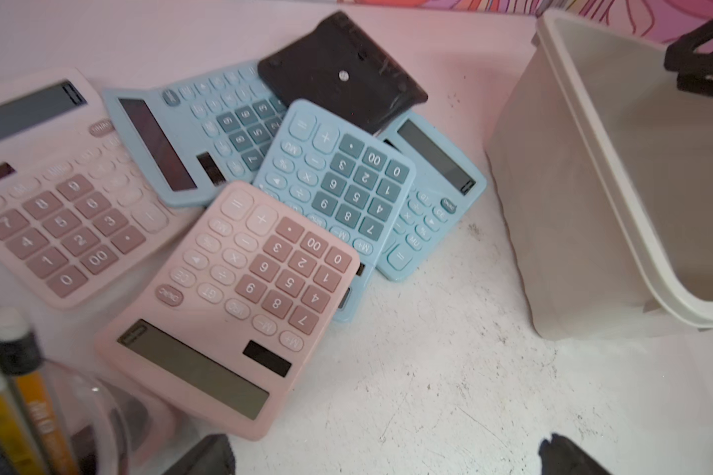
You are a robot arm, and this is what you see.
Scanning the photo from the right edge inward, does the pink calculator at (216, 338) show up earlier than the blue calculator at (333, 172)?
a. no
b. yes
=> a
Which direction, right or left, must x grow across the image so that the pale-blue calculator at (446, 188) gets a smaller x than the blue calculator at (333, 172)?
a. right
b. left
=> b
For someone facing the lens head-on, which arm, left or right, could reach the pink calculator at (216, 338) without crossing their body?
a. left
b. right
=> b
Dragging both straight at the camera, does the pale-blue calculator at (446, 188) reach it before the pink calculator at (216, 338)?
a. yes
b. no
=> b
When the gripper slides sideways to push the pale-blue calculator at (446, 188), which side of the gripper trails, left or right, from the camera's view?
a. right
b. left
=> b
